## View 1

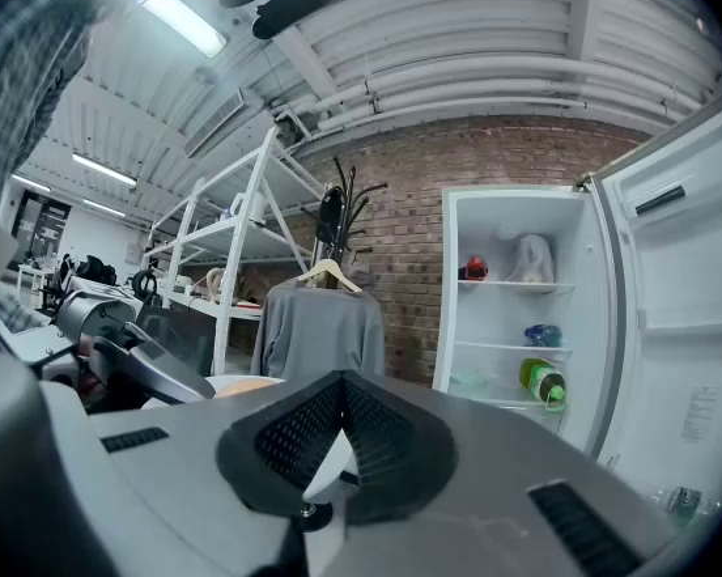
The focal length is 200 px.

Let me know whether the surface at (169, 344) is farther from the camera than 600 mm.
Yes

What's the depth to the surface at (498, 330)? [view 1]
774 mm

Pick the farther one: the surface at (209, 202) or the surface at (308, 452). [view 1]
The surface at (209, 202)

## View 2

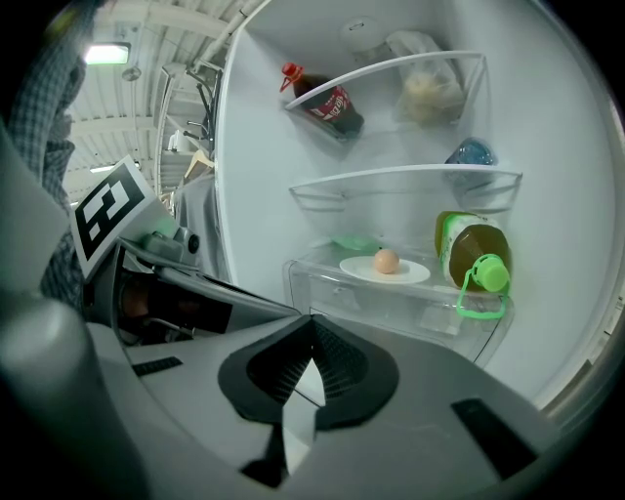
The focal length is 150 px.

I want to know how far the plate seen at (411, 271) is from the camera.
230 mm

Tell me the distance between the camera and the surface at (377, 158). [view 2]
421 mm

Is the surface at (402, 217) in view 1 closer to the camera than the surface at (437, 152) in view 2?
No

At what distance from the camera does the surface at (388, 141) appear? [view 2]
384 mm

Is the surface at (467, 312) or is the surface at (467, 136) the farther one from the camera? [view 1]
The surface at (467, 136)

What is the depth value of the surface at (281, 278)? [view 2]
322 mm

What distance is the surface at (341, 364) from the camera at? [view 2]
72 mm

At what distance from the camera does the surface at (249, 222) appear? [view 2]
248 mm

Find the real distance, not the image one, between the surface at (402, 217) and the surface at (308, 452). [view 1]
1250 mm

